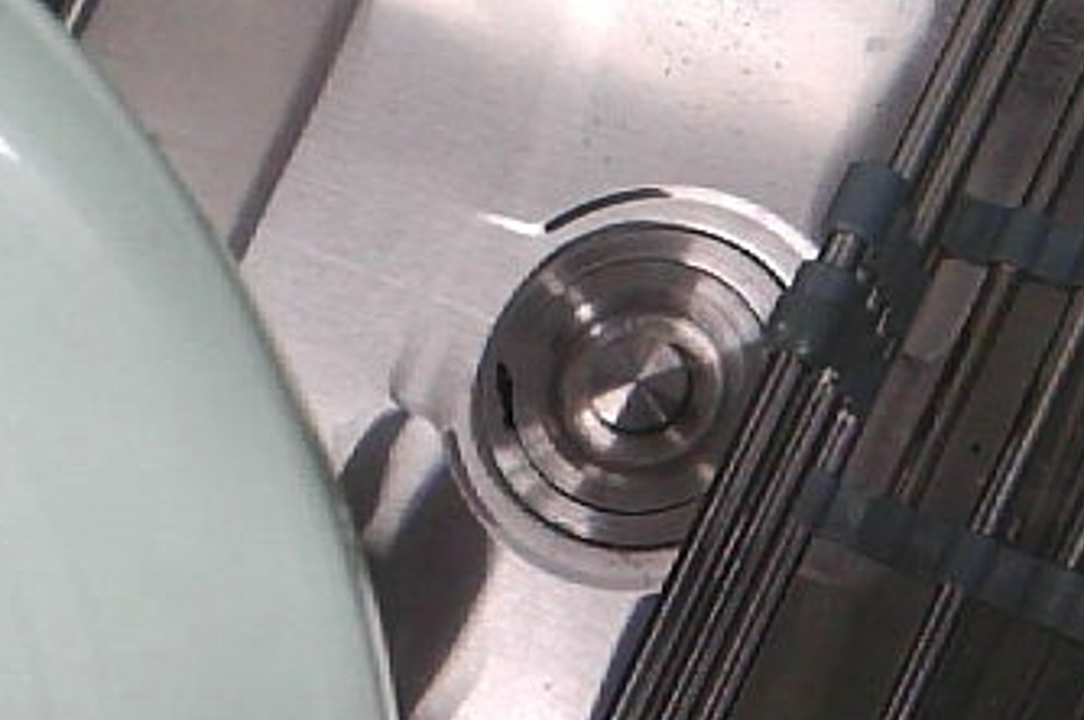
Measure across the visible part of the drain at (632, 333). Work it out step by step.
Actual span ≈ 10.5 cm
Endpoints: (548, 523), (681, 227)
Span in the image = √((681 − 548)² + (523 − 227)²) = 325 px
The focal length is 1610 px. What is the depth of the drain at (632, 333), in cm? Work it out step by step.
Distance = focal length × actual span ÷ span in the image = 1610 × 10.5 ÷ 325 = 52.0 cm
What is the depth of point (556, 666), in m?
0.499
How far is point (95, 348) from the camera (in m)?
0.144
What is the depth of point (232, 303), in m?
0.127
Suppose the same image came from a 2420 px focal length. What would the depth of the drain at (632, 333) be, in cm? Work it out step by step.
Distance = focal length × actual span ÷ span in the image = 2420 × 10.5 ÷ 325 = 78.2 cm
